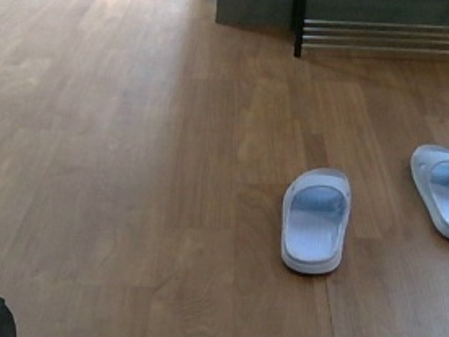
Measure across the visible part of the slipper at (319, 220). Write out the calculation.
Real size ≈ 9.1 cm
Endpoints: (284, 219), (347, 222)
Size in pixels = sqrt((347 - 284)^2 + (222 - 219)^2) = 63 px
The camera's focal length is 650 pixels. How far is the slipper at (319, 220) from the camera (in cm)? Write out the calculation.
Distance = focal length * real size / size in pixels = 650 * 9.1 / 63 = 93.9 cm
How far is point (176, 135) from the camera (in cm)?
119.2
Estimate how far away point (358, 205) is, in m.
1.00
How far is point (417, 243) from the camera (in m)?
0.93
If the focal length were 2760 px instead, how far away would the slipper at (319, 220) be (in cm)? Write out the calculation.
Distance = focal length * real size / size in pixels = 2760 * 9.1 / 63 = 398.7 cm
